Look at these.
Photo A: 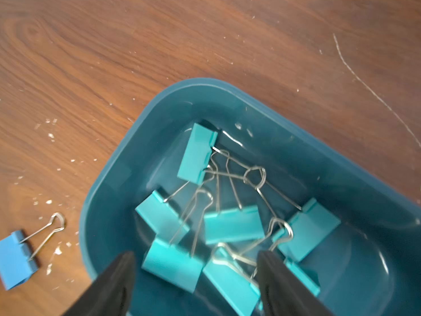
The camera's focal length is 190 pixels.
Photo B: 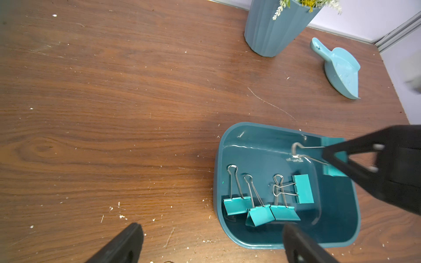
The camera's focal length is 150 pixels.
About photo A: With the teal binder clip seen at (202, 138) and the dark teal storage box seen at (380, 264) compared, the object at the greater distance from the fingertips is the dark teal storage box.
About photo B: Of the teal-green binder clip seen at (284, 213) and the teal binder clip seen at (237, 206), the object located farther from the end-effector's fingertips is the teal-green binder clip.
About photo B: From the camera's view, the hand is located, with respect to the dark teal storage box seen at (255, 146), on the left.
